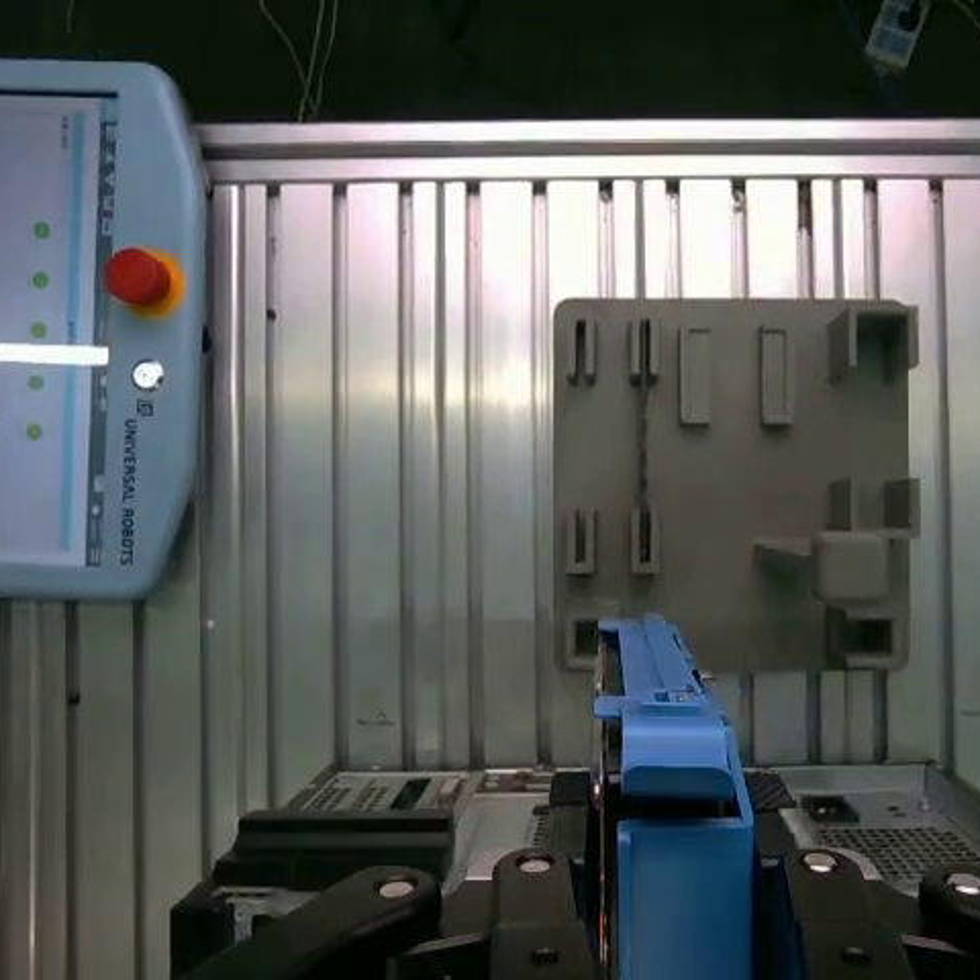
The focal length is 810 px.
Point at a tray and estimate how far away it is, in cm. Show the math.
Position in the image: (725, 480)
Endpoints: (736, 301), (736, 670)
Apparent size = 670 - 301 = 369 px
True size ≈ 21.6 cm
Distance = focal length · true size / apparent size = 810 · 21.6 / 369 = 47.4 cm
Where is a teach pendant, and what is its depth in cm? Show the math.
Position in the image: (62, 325)
Endpoints: (83, 62), (83, 599)
Apparent size = 599 - 62 = 537 px
True size ≈ 29.7 cm
Distance = focal length · true size / apparent size = 810 · 29.7 / 537 = 44.8 cm
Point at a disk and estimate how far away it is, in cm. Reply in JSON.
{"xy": [666, 787], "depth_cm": 12.9}
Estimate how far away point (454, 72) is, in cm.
134.0
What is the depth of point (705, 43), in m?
1.333
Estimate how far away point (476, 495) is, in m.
0.483
